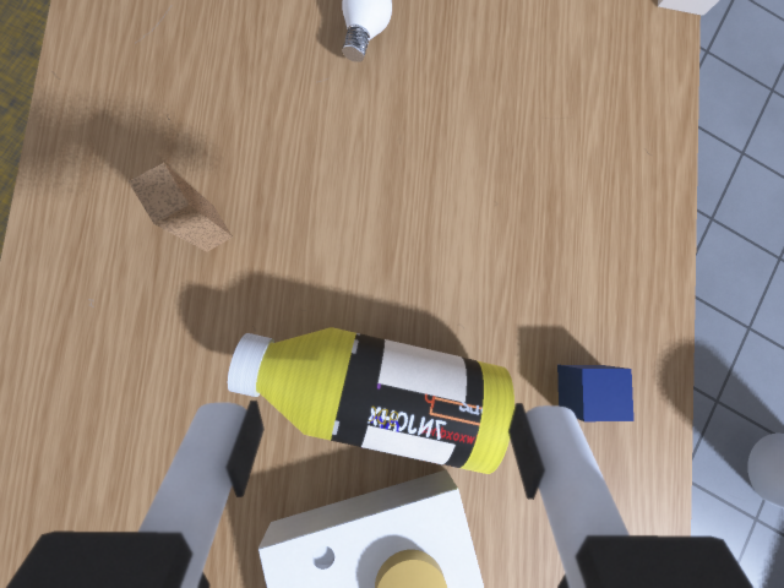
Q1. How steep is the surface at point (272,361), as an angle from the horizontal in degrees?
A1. 34°.

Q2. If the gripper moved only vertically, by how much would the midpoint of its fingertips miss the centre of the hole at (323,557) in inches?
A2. 3.7 in.

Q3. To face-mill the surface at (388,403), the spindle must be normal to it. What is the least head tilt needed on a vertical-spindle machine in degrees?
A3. 0°.

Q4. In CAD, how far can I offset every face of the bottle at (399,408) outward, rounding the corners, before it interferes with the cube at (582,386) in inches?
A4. 1.7 in.

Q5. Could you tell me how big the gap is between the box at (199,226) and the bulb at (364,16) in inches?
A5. 4.6 in.

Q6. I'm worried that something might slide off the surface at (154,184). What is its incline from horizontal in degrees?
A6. 0°.

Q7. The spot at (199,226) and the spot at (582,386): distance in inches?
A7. 8.5 in.

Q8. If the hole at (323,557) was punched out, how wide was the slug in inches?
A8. 0.4 in.

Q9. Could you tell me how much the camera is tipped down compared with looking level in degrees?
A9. 83°.

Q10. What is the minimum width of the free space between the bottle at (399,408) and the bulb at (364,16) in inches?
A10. 6.3 in.

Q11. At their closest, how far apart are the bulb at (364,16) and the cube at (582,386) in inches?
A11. 8.5 in.

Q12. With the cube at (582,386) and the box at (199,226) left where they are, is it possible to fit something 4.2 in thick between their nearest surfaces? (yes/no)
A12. Yes.

